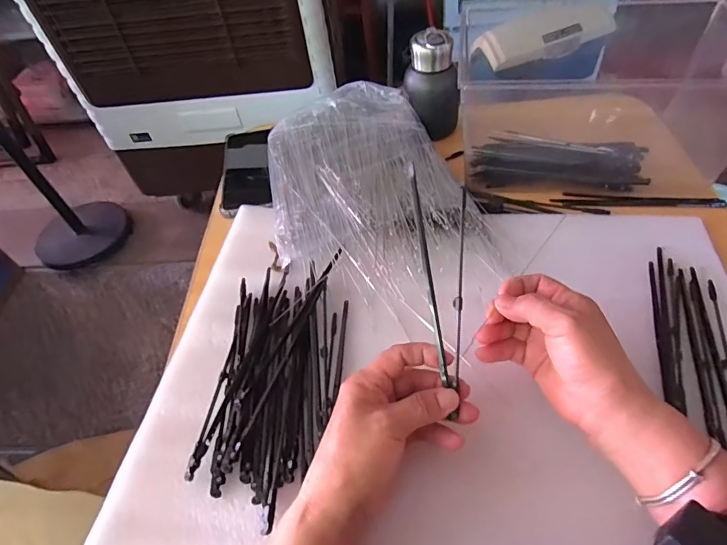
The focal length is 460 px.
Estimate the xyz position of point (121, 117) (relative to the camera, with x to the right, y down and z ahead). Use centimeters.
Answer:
(-65.8, -42.3, 127.9)

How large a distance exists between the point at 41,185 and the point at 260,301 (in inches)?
53.62

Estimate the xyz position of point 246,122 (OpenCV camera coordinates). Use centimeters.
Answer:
(-32.3, -41.7, 128.2)

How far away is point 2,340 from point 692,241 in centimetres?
170.7

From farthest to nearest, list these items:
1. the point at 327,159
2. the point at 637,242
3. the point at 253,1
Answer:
the point at 253,1
the point at 327,159
the point at 637,242

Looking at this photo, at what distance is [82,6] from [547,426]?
1271 millimetres

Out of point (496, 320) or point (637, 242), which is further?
point (637, 242)

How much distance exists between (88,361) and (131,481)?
1155 mm

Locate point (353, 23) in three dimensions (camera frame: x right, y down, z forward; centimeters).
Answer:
(-3.3, -86.6, 158.8)

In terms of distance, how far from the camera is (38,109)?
2015 mm

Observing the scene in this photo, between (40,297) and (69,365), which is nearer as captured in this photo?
(69,365)

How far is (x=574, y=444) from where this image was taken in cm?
35.2

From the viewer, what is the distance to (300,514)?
0.936 feet

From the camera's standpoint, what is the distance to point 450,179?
0.512m

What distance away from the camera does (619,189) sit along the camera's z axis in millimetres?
519

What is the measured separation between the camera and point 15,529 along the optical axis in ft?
1.480

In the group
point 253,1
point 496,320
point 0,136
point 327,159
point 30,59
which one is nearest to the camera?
point 496,320

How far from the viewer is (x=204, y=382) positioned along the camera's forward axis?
41.3cm

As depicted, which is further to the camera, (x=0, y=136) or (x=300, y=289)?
(x=0, y=136)

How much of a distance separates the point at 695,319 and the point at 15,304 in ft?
5.756

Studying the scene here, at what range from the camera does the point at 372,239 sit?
46.1 centimetres

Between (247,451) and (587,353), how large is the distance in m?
0.266

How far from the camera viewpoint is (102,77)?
1182mm
